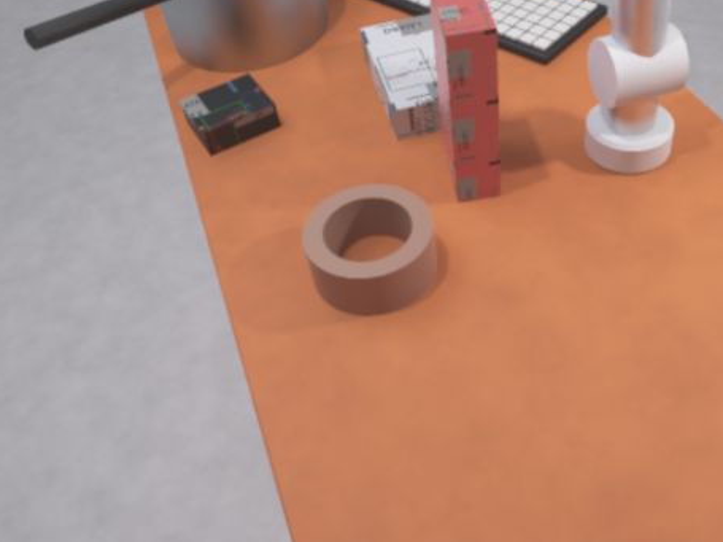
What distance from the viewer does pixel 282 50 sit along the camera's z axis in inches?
36.74

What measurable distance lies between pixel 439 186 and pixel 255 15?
30.6 centimetres

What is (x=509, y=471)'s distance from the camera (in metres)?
0.561

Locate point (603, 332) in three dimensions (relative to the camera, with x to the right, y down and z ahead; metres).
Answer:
(0.192, 0.049, 0.625)

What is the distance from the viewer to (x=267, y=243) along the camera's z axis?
2.449 ft

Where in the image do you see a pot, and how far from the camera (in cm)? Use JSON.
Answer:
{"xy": [223, 11], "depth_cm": 88.3}

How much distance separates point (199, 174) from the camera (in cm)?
82.8

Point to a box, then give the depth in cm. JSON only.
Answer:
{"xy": [231, 113], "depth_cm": 83.7}

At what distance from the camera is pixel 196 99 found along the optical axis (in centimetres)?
86.3

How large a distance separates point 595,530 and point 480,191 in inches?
12.92

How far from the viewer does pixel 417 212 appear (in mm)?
678

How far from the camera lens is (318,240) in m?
0.671

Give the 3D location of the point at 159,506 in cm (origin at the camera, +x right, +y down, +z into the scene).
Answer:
(-34.6, 40.6, 144.9)

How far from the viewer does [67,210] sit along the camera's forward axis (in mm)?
2020

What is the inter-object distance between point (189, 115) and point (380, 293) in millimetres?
328
